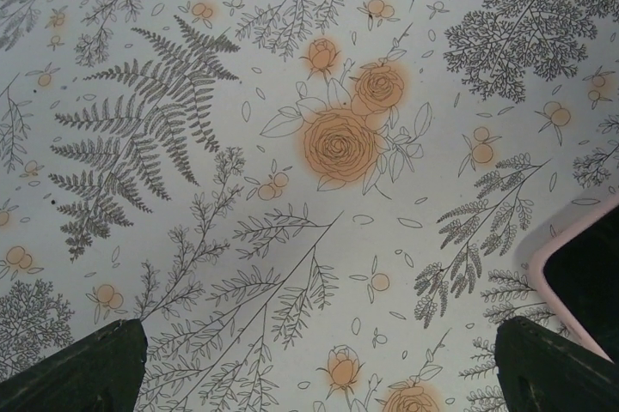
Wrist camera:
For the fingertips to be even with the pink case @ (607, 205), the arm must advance 10.2 cm.
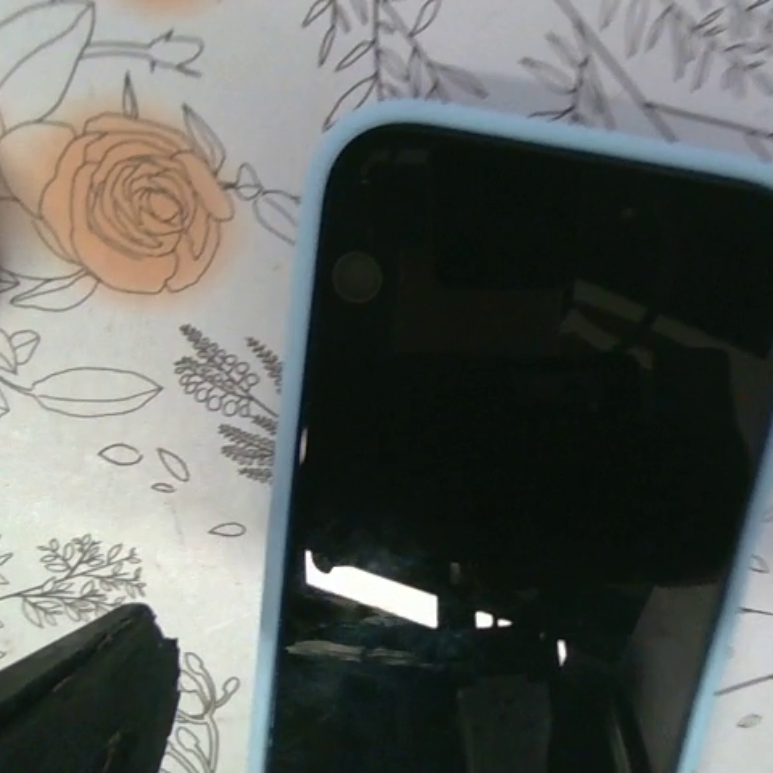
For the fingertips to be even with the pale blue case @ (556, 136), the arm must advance 3.9 cm.
